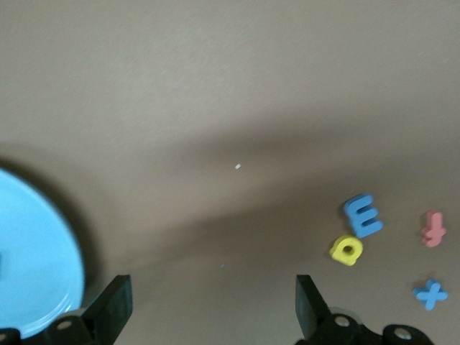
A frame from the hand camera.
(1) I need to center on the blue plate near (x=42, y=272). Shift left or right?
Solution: Left.
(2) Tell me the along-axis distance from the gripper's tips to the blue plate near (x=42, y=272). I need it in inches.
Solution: 3.2 inches.
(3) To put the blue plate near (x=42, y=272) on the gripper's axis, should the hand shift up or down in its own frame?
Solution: Down.
